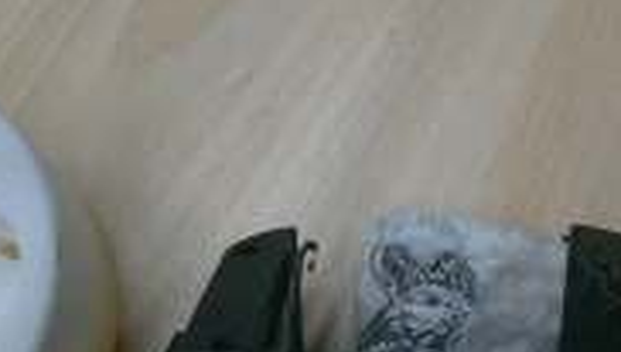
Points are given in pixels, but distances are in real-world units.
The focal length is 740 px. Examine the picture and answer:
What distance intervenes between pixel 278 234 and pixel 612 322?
0.042 meters

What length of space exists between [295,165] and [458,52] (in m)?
0.036

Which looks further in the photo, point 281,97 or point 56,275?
point 281,97

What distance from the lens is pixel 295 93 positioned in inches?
5.10

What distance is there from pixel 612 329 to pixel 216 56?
8.4 centimetres

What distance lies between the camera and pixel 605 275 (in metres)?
0.079

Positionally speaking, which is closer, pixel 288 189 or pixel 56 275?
pixel 56 275

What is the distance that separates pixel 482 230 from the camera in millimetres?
113

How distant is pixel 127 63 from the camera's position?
0.134m

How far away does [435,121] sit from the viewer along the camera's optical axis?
0.126 m

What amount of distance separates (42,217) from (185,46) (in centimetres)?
5.0

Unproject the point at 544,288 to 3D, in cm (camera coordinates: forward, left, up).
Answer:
(10.9, -3.6, -1.7)

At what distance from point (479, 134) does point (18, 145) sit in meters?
0.070

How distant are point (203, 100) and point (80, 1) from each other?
31mm

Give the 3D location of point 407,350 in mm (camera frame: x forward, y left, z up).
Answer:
(104, -14, -25)

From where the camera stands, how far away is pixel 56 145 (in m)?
0.129

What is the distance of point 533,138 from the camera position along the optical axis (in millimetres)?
123

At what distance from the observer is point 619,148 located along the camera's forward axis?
122 millimetres

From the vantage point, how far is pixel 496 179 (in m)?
0.121

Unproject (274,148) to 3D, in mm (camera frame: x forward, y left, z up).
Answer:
(126, 6, 4)

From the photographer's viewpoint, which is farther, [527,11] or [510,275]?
[527,11]
